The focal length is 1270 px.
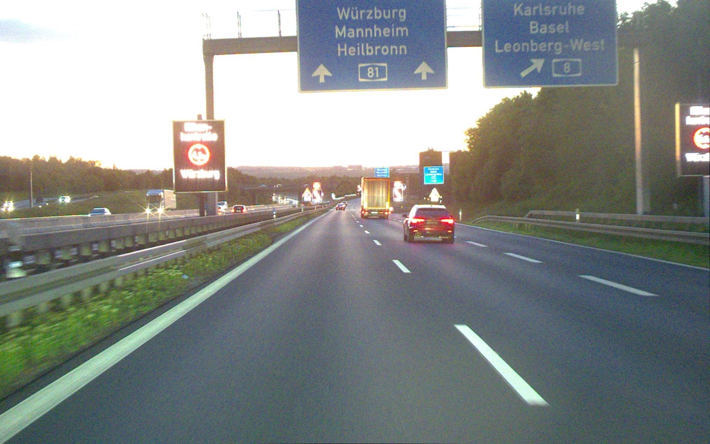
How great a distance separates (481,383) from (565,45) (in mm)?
36994

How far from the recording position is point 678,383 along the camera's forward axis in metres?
10.9

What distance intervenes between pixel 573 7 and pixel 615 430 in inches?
1551

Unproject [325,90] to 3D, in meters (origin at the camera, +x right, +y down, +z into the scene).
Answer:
(-1.01, -4.62, 46.50)

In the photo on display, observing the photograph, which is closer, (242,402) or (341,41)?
(242,402)

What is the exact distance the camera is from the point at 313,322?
16.4 metres

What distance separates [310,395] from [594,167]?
226ft

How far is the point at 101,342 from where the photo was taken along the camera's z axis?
14.0 meters

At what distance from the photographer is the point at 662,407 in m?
9.64

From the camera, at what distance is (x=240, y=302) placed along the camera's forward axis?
19.1 m

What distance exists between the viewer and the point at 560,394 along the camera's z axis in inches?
400

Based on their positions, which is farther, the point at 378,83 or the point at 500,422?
the point at 378,83

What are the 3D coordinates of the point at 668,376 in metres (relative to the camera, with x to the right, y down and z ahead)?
(2.81, 1.40, 11.30)

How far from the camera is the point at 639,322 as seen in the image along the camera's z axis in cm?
1665

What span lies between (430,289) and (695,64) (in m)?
29.9

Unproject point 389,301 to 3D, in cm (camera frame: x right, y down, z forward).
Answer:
(57, 128, 1951)

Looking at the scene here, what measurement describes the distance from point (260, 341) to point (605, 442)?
6575mm

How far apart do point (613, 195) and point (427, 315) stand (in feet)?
174

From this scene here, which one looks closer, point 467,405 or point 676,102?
point 467,405

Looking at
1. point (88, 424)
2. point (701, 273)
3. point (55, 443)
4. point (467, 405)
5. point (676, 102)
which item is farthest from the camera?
point (676, 102)

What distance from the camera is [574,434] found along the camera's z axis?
8.38 m

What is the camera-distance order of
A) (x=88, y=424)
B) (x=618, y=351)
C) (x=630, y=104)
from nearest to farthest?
(x=88, y=424), (x=618, y=351), (x=630, y=104)

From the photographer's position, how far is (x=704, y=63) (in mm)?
46832
